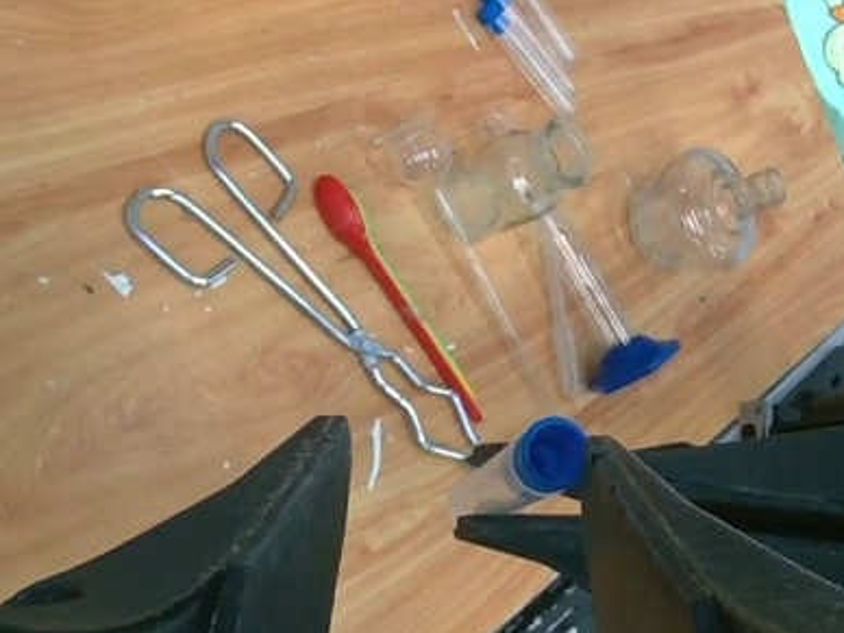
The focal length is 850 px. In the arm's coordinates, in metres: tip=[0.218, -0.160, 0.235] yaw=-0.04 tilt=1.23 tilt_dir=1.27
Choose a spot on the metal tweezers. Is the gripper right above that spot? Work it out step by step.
Metal tweezers: at (349, 333)
Spot straight below the gripper: (118, 506)
Offset right in the image ≈ 0.094 m
Offset up in the image ≈ 0.087 m
Image right, in the arm's axes = (cos(yaw), sin(yaw)) = (cos(-0.04), sin(-0.04)) = (0.999, -0.040)
Image up, in the arm's axes = (-sin(yaw), cos(yaw)) = (0.040, 0.999)
Move = offset right × image right + offset up × image up = 0.094 × (0.999, -0.040) + 0.087 × (0.040, 0.999) = (0.097, 0.083) m
Target = tip + move = (0.218, -0.160) + (0.097, 0.083) = (0.315, -0.077) m
Length of the move = √(0.097² + 0.083²) = 0.128 m
Lined up (within 0.02 m)? 0.128 ≥ 0.02, so no
